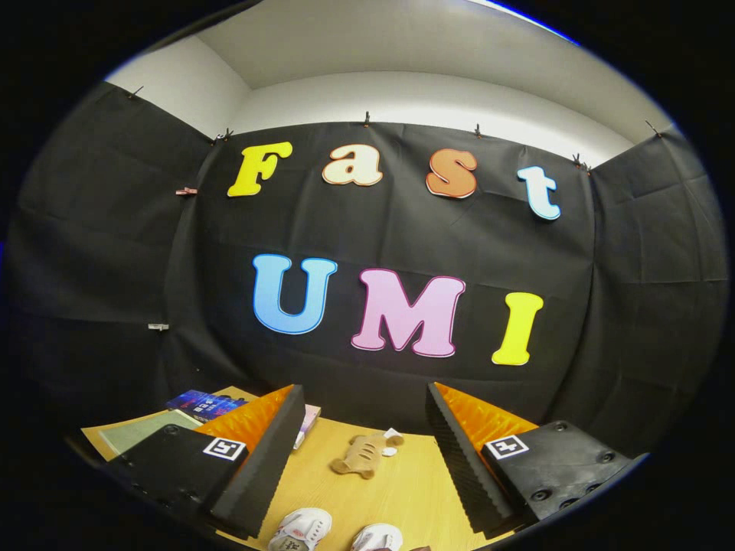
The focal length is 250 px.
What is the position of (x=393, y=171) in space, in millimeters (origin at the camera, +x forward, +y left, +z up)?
(880, -99, 458)

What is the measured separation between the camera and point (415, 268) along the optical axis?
0.824 metres

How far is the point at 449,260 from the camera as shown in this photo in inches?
32.03

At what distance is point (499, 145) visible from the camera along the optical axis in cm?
84.6

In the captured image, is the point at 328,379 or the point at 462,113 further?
the point at 462,113

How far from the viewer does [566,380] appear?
0.678m

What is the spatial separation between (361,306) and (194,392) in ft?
2.380

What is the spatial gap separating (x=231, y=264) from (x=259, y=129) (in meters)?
0.914

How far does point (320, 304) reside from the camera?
2.806 ft

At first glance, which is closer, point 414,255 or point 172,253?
point 414,255

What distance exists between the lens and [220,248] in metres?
0.963

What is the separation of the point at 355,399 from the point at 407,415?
20.2 centimetres

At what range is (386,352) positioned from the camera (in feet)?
2.630

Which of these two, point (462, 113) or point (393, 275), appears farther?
point (462, 113)

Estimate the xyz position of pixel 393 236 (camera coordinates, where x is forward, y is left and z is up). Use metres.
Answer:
(0.848, -0.087, 0.155)

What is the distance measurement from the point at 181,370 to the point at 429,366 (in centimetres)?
110.2

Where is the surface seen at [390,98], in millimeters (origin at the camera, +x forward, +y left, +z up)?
(1015, -115, 1092)

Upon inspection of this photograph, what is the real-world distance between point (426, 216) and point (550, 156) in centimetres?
75.9

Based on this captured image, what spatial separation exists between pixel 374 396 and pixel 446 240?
2.194 ft

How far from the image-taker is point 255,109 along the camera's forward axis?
1157mm

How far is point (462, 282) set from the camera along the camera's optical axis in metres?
0.797
